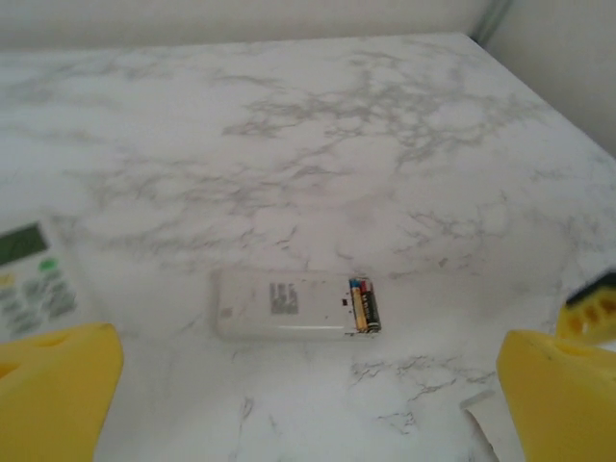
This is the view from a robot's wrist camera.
The sideways direction that takes the gripper toward the batteries near (365, 306) is right.
Best lateral move for the gripper to line up with the white remote control near (280, 306): left.
